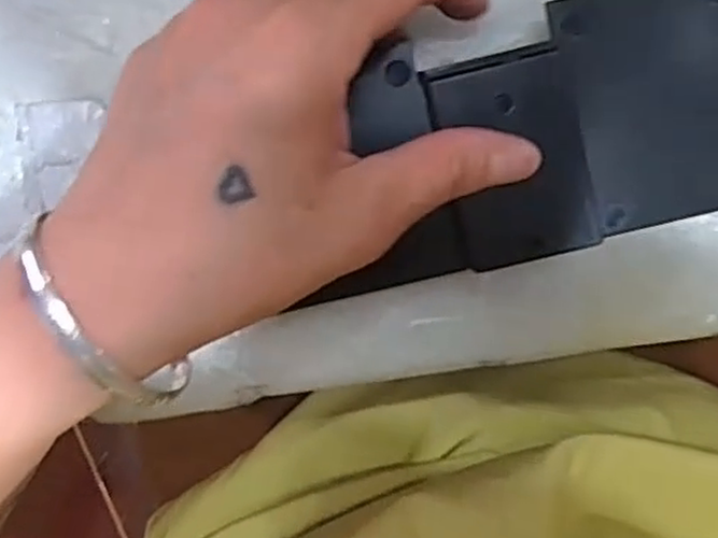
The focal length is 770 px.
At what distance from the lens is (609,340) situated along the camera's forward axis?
10.28 inches

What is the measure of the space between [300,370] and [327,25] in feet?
0.423

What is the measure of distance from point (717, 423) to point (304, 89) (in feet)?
0.782

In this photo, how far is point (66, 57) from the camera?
0.235 m

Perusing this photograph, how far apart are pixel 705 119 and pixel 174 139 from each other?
0.158 m

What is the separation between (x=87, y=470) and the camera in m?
0.772

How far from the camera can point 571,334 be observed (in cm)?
26.0

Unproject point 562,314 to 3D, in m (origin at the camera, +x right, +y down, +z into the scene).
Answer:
(0.064, 0.013, 0.257)

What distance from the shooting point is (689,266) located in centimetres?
25.5

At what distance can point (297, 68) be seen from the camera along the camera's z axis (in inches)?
6.43

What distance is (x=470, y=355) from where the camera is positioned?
26.2cm

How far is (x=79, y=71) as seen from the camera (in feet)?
0.776

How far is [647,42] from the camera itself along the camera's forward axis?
8.84 inches

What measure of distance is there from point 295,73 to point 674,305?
0.158 metres

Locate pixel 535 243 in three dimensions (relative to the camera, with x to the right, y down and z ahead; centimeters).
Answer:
(4.9, -0.9, 22.2)

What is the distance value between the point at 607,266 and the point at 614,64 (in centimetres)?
6.5

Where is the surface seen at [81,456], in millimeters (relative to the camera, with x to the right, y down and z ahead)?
(-279, 182, 772)
